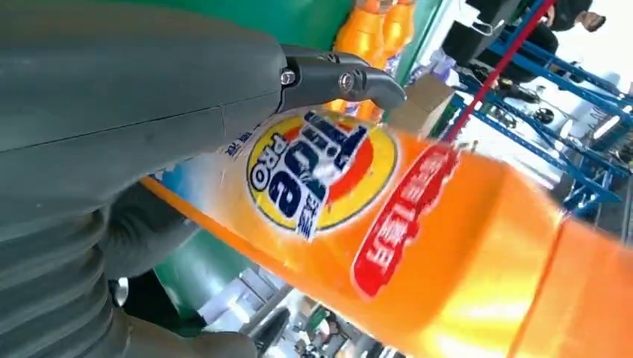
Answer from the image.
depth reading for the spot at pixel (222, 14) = 32 cm
